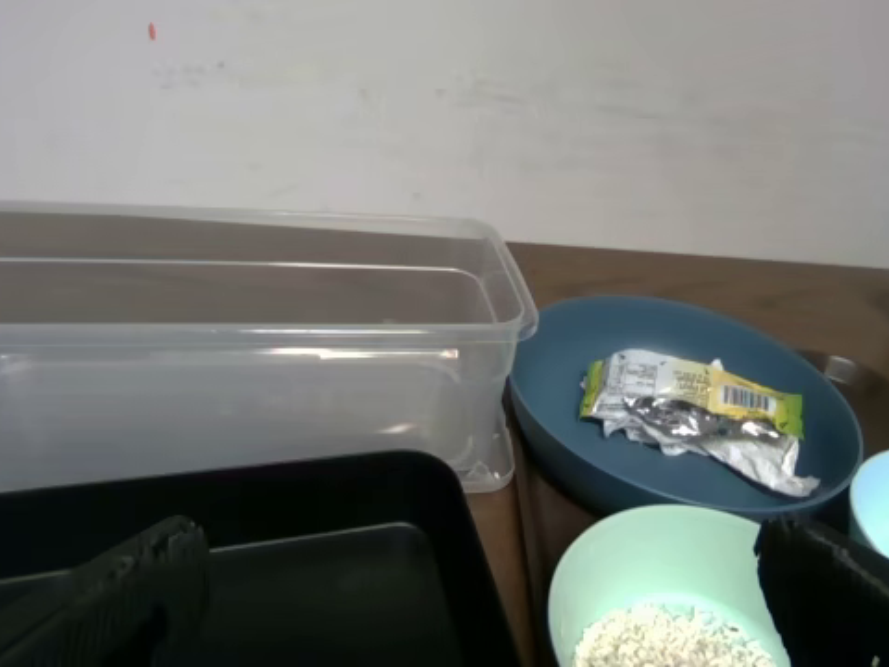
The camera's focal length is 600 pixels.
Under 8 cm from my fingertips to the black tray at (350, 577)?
No

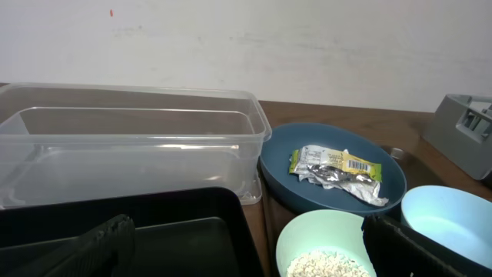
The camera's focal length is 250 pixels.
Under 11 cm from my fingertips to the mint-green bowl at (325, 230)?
No

